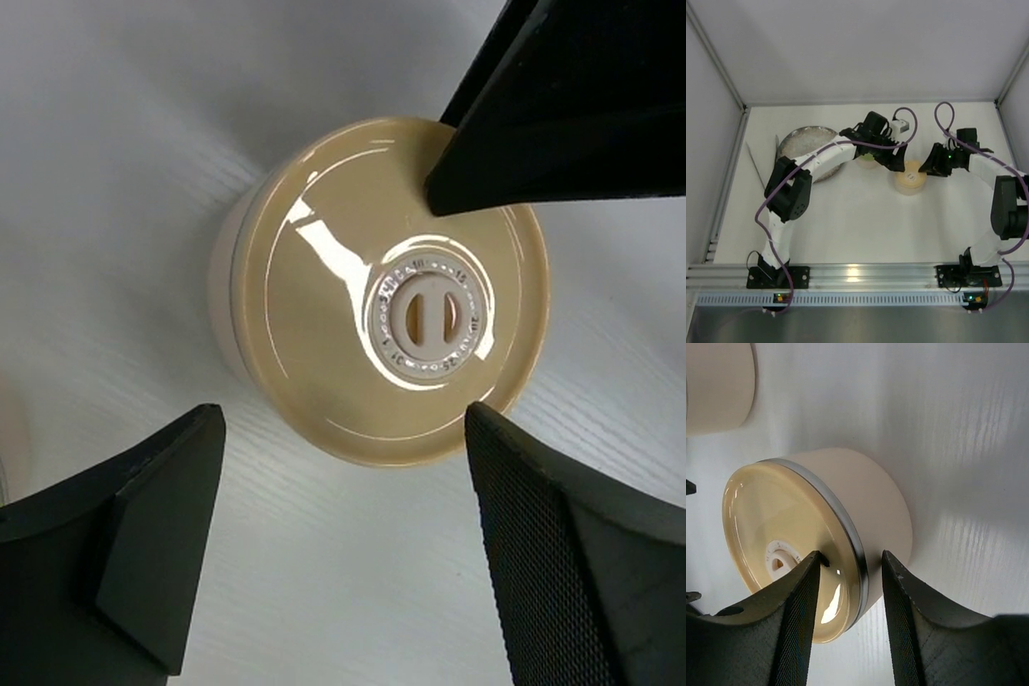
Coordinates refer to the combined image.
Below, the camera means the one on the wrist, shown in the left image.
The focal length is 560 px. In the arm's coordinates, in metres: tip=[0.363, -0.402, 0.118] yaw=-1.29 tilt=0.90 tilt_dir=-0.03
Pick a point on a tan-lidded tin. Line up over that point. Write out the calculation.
Tan-lidded tin: at (329, 299)
Going straight down, the gripper lands at: (307, 402)
Offset right in the picture ≈ 0.007 m
Offset up in the picture ≈ 0.032 m
Picture right, in the arm's axes = (cos(yaw), sin(yaw)) = (cos(-1.29), sin(-1.29)) = (0.277, -0.961)
Picture up, in the arm's axes = (-sin(yaw), cos(yaw)) = (0.961, 0.277)
Move = offset right × picture right + offset up × picture up = 0.007 × (0.277, -0.961) + 0.032 × (0.961, 0.277) = (0.033, 0.002) m
Target = tip + move = (0.363, -0.402) + (0.033, 0.002) = (0.396, -0.400) m
Length of the move = √(0.033² + 0.002²) = 0.033 m
Lined up before the move (within 0.02 m)? 0.033 ≥ 0.02, so no
